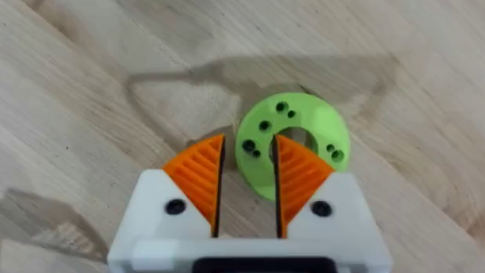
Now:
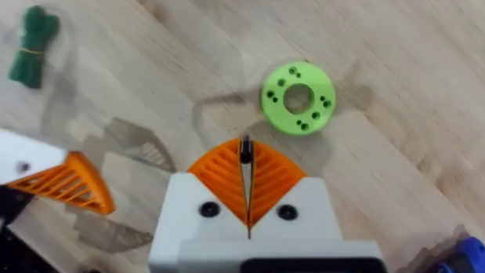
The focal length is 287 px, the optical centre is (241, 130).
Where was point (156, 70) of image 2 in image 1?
[69, 112]
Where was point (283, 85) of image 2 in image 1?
[268, 128]
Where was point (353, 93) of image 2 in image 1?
[375, 132]
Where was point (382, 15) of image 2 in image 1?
[416, 12]
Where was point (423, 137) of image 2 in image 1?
[477, 190]
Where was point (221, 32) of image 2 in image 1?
[167, 49]
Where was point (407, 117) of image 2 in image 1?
[453, 162]
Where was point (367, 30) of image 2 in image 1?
[394, 36]
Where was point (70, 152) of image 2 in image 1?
out of view
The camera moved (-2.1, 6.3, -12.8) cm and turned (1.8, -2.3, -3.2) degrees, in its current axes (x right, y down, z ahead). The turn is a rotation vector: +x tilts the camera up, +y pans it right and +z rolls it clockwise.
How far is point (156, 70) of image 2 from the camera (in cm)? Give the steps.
In image 1: (69, 112)
Lens distortion: small
Without the rotation = (69, 112) rotated by (-1.8, 2.3, 3.2) degrees = (86, 112)
Shift in x = 86 - 156 = -70 px
Pixels from centre = 86 - 241 = -155 px
Depth = (focal length * move right - pixels from centre * move ahead) / shift = (287 * (-2.1) - (-155) * (-12.8)) / (-70) = (-602.7 - 1984) / (-70) = -2586.7 / (-70) = 37.0 cm
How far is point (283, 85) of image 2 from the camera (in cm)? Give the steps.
In image 1: (268, 128)
Lens distortion: small
Without the rotation = (268, 128) rotated by (-1.8, 2.3, 3.2) degrees = (279, 139)
Shift in y = 139 - 85 = 54 px
Pixels from centre = 139 - 130 = 9 px
Depth = (focal length * move down - pixels from centre * move ahead) / shift = (287 * 6.3 - 9 * (-12.8)) / 54 = (1808.1 - (-115.2)) / 54 = 1923.3 / 54 = 35.6 cm
